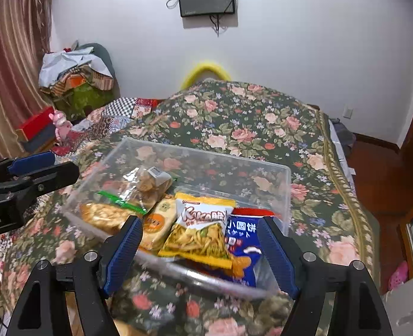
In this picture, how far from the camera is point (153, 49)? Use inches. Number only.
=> 49.8
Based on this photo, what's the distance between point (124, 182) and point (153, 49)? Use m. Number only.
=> 1.471
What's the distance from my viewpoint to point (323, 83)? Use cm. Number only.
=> 116.9
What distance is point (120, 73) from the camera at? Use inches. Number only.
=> 56.9
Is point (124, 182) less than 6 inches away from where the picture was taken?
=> no
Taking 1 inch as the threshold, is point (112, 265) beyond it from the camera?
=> yes
